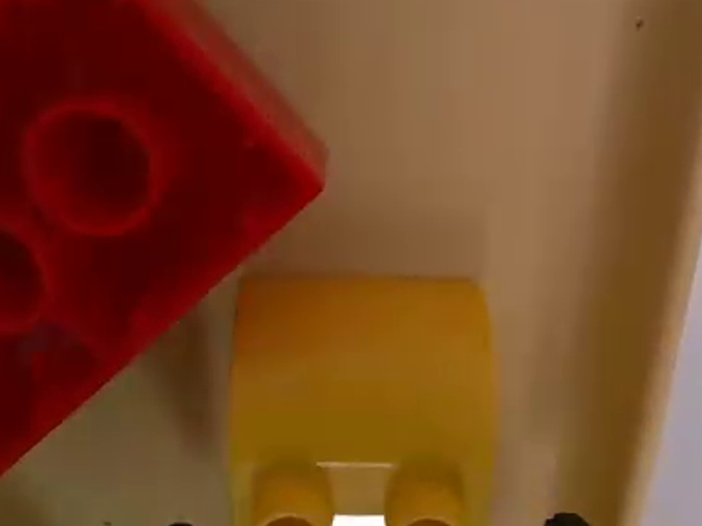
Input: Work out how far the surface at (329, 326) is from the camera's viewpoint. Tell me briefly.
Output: In camera coordinates, the surface at (329, 326) has a depth of 0.086 m.
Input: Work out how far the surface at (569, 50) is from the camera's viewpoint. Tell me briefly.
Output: In camera coordinates, the surface at (569, 50) has a depth of 0.088 m.
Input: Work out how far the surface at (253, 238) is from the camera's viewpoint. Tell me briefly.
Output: In camera coordinates, the surface at (253, 238) has a depth of 0.076 m.
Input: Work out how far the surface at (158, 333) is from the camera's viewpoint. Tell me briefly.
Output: In camera coordinates, the surface at (158, 333) has a depth of 0.079 m.
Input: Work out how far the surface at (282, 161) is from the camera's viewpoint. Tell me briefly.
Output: In camera coordinates, the surface at (282, 161) has a depth of 0.074 m.
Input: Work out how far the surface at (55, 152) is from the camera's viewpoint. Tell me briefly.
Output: In camera coordinates, the surface at (55, 152) has a depth of 0.074 m.
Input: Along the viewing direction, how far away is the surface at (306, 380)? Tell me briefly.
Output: Relative to the camera, the surface at (306, 380) sits at a depth of 0.081 m.
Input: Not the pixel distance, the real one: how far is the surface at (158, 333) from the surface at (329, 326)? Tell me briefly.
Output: The distance from the surface at (158, 333) to the surface at (329, 326) is 0.020 m.
